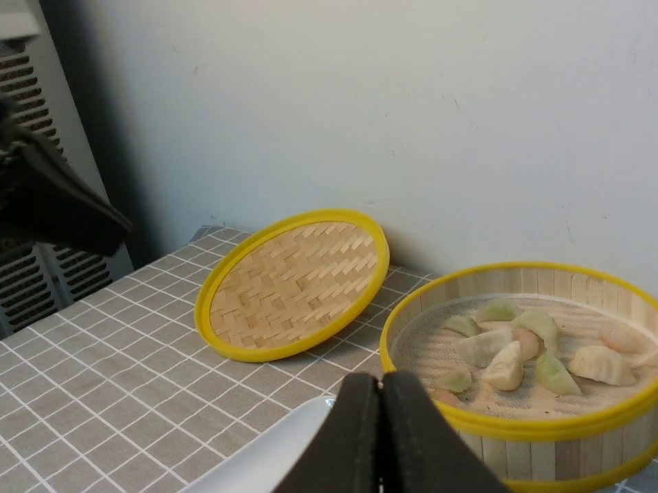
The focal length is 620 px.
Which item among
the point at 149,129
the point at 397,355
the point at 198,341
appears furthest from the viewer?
the point at 149,129

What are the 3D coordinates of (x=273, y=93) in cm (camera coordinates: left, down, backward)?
(7.2, -19.8, -80.6)

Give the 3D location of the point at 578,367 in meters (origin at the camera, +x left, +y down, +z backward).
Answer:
(-0.208, 0.101, -0.514)

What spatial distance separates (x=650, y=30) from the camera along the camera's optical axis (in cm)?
48.9

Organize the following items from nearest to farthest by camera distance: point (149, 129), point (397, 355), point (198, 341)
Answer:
point (397, 355)
point (198, 341)
point (149, 129)

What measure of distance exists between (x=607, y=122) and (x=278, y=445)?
395mm

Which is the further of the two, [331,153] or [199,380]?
[331,153]

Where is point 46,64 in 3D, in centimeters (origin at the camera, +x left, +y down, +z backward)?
(46.8, -30.3, -105.0)

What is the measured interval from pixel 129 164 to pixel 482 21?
2.500 ft

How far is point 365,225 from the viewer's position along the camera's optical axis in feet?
2.348

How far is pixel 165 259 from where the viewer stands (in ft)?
2.938

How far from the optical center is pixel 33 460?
1.834 ft

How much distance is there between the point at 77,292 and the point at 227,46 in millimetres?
639

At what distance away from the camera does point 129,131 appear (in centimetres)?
108.8

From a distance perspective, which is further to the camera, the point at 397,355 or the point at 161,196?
the point at 161,196

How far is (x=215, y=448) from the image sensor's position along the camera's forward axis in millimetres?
512

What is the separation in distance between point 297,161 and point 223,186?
7.43 inches

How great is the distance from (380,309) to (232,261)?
0.179 meters

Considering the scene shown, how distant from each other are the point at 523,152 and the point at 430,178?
0.119 metres

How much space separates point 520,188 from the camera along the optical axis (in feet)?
2.085

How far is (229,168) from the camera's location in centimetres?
94.6

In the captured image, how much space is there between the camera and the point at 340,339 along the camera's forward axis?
631mm

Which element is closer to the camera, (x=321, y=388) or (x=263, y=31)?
(x=321, y=388)
